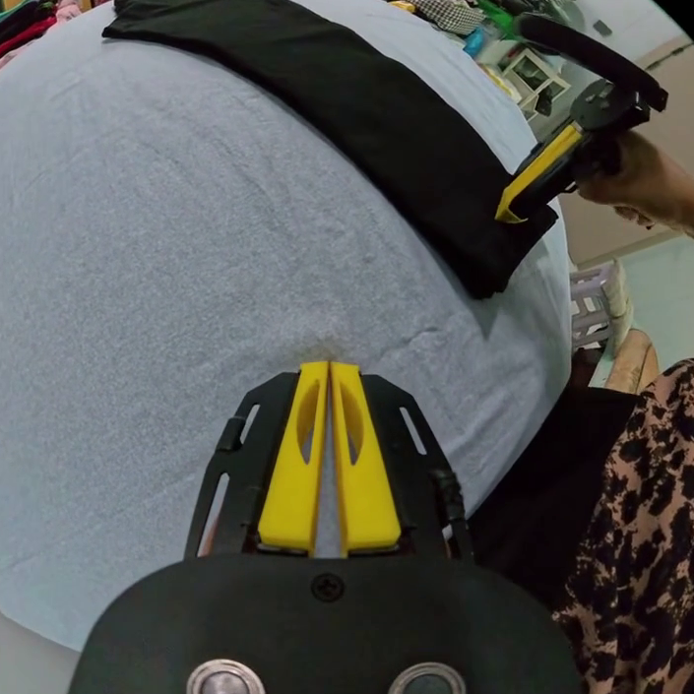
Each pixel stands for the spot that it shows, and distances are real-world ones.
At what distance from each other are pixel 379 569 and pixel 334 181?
293 millimetres

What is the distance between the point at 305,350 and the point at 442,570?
18.4cm

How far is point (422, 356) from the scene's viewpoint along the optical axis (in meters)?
0.249

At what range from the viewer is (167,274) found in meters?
0.189

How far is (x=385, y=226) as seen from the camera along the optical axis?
0.257 m

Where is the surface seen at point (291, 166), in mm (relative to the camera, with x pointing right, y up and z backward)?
(-51, 178, -238)

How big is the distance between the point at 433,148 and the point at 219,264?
0.284m

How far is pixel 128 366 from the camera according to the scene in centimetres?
17.0

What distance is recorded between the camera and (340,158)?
25.7 cm

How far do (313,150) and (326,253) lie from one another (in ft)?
0.416

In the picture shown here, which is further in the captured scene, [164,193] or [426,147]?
[426,147]

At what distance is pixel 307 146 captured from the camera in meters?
0.248

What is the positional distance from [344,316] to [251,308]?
0.075 metres

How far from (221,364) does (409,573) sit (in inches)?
7.39

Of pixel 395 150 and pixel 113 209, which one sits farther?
pixel 395 150

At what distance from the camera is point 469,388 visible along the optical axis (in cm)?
26.3

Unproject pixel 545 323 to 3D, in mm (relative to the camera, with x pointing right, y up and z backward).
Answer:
(270, 37, -323)

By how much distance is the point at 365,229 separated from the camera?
250 millimetres

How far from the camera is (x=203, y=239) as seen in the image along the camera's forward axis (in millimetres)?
202

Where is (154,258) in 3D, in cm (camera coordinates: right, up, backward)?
(-15.4, 7.5, -18.5)
